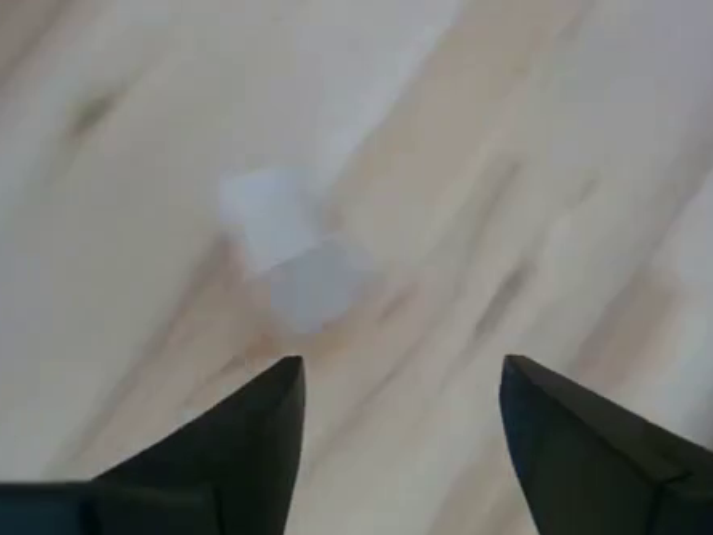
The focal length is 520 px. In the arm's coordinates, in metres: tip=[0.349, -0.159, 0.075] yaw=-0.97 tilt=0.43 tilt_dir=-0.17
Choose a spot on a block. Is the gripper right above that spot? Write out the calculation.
Block: at (292, 255)
Spot straight below the gripper: (316, 330)
Offset right in the picture ≈ -0.009 m
Offset up in the picture ≈ 0.026 m
Picture right, in the arm's axes = (cos(yaw), sin(yaw)) = (cos(-0.97), sin(-0.97)) = (0.565, -0.825)
Picture up, in the arm's axes = (-sin(yaw), cos(yaw)) = (0.825, 0.565)
Move = offset right × picture right + offset up × picture up = -0.009 × (0.565, -0.825) + 0.026 × (0.825, 0.565) = (0.016, 0.022) m
New position = tip + move = (0.349, -0.159) + (0.016, 0.022) = (0.365, -0.137) m
Length of the move = √(0.016² + 0.022²) = 0.027 m
Lined up (within 0.02 m)? 0.027 ≥ 0.02, so no
